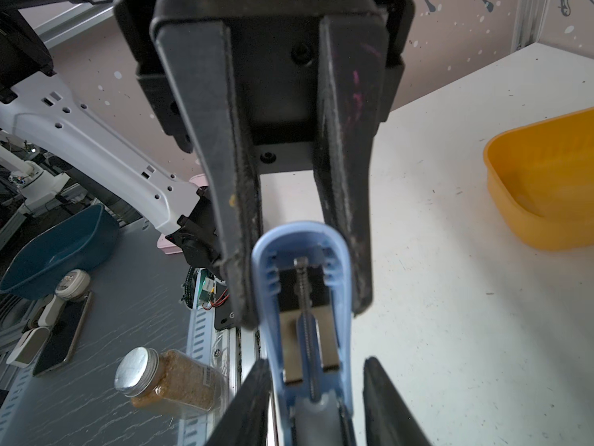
nearer the camera? point (x=312, y=145) or point (x=256, y=391)

Point (x=256, y=391).

Tell me: point (x=221, y=180) or point (x=485, y=152), which is nearer the camera?

Point (x=221, y=180).

What's nearer the camera in this picture, point (x=531, y=351) or point (x=160, y=281)?

Point (x=531, y=351).

Give me the range from the camera to point (x=11, y=52). [centimetres]

27.7 centimeters.

distance point (x=531, y=351) and point (x=485, y=152)
[centimetres]

22.8 centimeters.

Straight-line distance, point (x=160, y=281) to point (x=11, y=52) (centimetres)?

37.6 centimeters.

